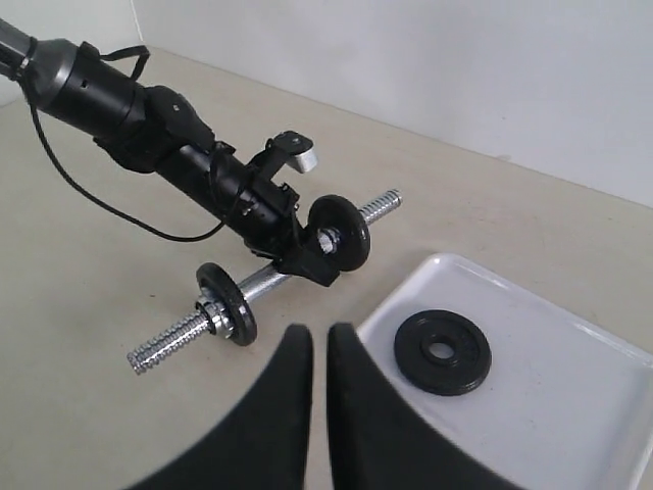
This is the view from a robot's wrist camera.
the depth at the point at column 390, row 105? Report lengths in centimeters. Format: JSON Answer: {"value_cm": 81.9}
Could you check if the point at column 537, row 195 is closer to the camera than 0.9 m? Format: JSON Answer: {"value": true}
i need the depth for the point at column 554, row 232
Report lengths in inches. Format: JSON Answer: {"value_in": 24.9}
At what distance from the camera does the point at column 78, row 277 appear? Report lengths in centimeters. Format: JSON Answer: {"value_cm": 61.2}
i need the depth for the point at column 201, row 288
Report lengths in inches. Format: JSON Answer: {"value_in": 19.9}
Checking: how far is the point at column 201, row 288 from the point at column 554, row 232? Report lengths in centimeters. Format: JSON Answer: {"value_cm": 43.4}
